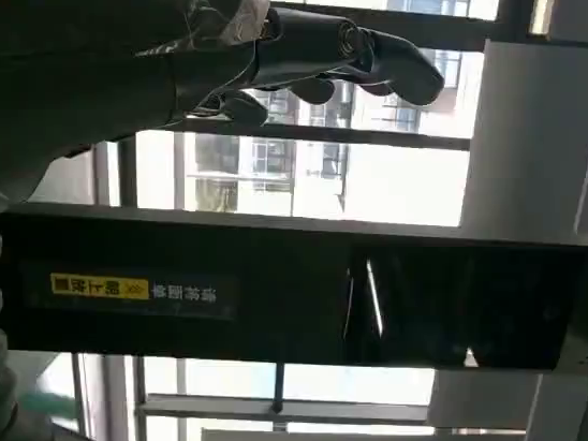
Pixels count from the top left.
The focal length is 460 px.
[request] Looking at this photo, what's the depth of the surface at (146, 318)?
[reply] About 45.6 centimeters.
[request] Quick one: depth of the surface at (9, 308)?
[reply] About 45.2 centimeters.
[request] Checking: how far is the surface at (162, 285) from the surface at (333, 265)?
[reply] About 16.4 centimeters.
